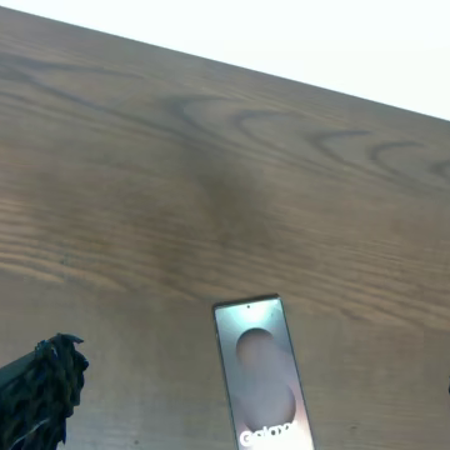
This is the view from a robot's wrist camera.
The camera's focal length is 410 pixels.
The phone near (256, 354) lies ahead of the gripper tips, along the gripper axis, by 25.3 centimeters.
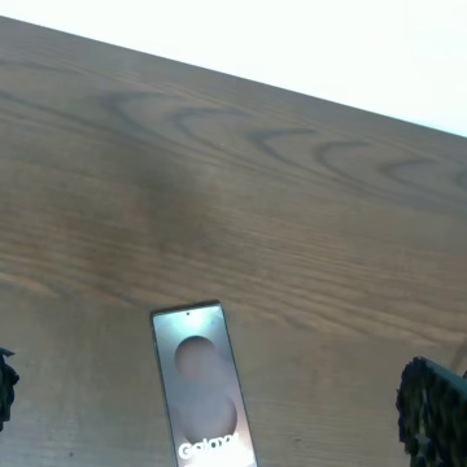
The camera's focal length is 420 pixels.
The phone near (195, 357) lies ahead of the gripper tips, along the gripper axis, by 25.8 centimeters.
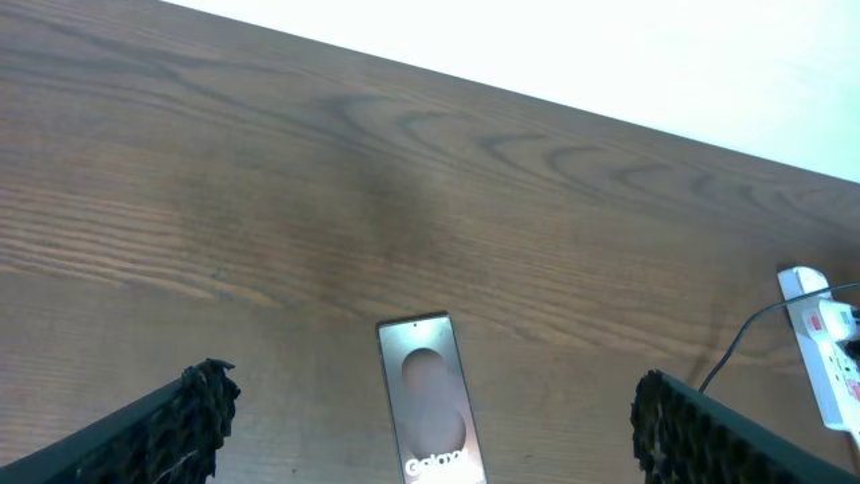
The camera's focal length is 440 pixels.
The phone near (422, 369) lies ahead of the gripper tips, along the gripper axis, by 25.8 centimeters.
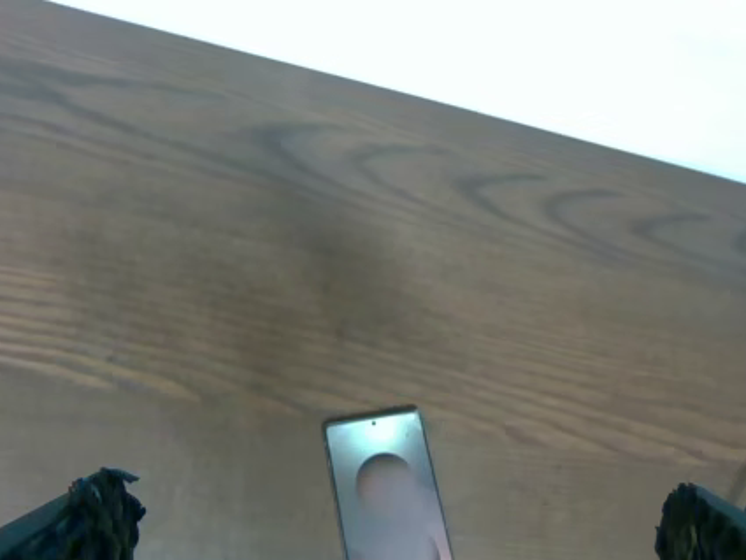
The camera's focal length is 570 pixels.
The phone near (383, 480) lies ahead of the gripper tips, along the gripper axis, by 25.9 centimeters.
